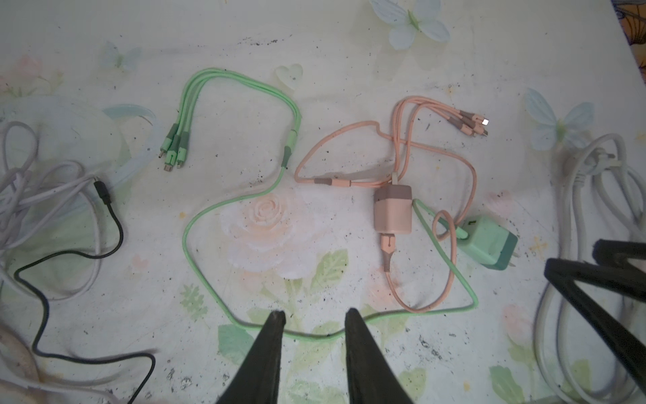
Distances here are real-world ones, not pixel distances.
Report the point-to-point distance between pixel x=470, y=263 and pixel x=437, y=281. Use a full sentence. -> Pixel x=470, y=263 and pixel x=437, y=281 sit about 4.6 cm from each other.
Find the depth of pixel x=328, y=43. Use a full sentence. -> From the lens, pixel x=328, y=43 is about 29.1 cm away.
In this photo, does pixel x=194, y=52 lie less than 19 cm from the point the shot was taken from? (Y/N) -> N
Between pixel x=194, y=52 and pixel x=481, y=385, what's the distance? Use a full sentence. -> Pixel x=481, y=385 lies at a distance from pixel x=194, y=52 of about 47.8 cm.
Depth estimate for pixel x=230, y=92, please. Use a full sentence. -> The camera sees pixel x=230, y=92 at a depth of 26.9 cm.
